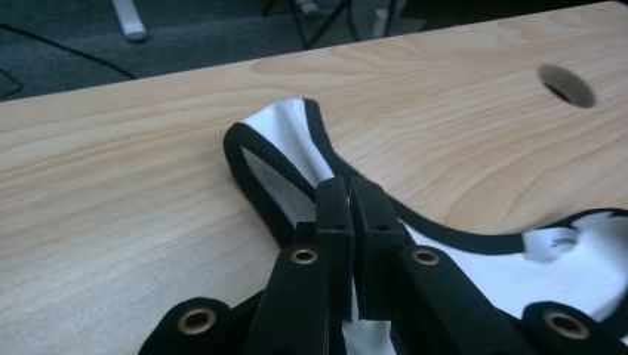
> camera to the spot at <495, 246> distance pls
A. 1467 millimetres
B. 153 millimetres
C. 690 millimetres
D. 325 millimetres
B.
> How far is the spot at <147, 296> from where the picture was taken?
A. 113 millimetres
B. 193 millimetres
A.
> What is the distance between the camera and the spot at <445, 74>?
A. 390 millimetres
B. 129 millimetres
C. 678 millimetres
D. 225 millimetres
D.
> Compute the depth of the spot at <602, 43> in camera coordinates.
A. 478 millimetres
B. 307 millimetres
C. 198 millimetres
B.
